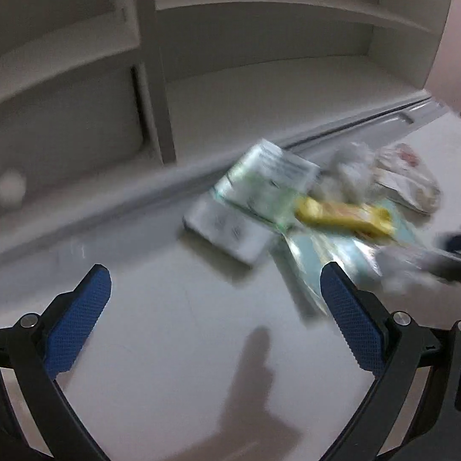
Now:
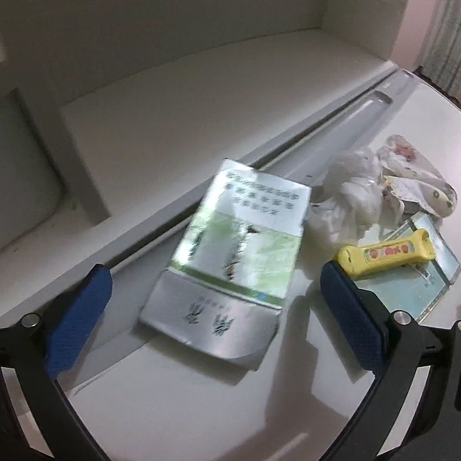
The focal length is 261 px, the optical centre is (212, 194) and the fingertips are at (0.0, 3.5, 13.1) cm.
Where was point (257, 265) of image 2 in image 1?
[270, 203]
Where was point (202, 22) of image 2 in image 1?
[266, 41]
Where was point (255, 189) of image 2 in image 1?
[280, 160]
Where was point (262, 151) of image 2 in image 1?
[294, 138]
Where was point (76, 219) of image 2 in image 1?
[150, 161]
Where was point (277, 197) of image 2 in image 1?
[294, 168]
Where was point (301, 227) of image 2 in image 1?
[305, 188]
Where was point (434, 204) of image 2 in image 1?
[419, 198]
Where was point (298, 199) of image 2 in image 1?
[308, 171]
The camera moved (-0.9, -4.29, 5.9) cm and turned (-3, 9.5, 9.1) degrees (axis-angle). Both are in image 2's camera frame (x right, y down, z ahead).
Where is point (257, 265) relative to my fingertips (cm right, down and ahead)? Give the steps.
In image 1: (270, 203)
Lens distortion: small
Without the rotation = (270, 203) rotated by (3, -9.5, -9.1) degrees = (226, 184)
Disparity in y = 184 - 265 = -81 px
Pixels from centre = 184 - 194 = -10 px
Depth = (focal length * move down - pixels from centre * move ahead) / disparity = (261 * (-4.29) - (-10) * 5.9) / (-81) = (-1119.69 - (-59)) / (-81) = -1060.69 / (-81) = 13.1 cm
Right of the camera = (x - centre x) * depth / focal length = (257 - 212) * 13.1 / 261 = 2.3 cm
Down from the camera = (y - centre y) * depth / focal length = (265 - 194) * 13.1 / 261 = 3.6 cm
From the fingertips = (right, down, depth) - fingertips = (2.3, 3.6, 13.1) - (0.0, 3.5, 13.1) = (2.3, 0.1, 0.0) cm
Between the fingers? maybe
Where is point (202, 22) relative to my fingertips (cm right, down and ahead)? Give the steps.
In image 1: (266, 41)
Lens distortion: too large to triangulate
Depth by eye ≈ 25.4 cm
Right of the camera ≈ -1.1 cm
Down from the camera ≈ -19.8 cm
From the fingertips = (right, down, depth) - fingertips = (-1.1, -19.8, 25.4) - (0.0, 3.5, 13.1) = (-1.1, -23.3, 12.3) cm
Between the fingers? no
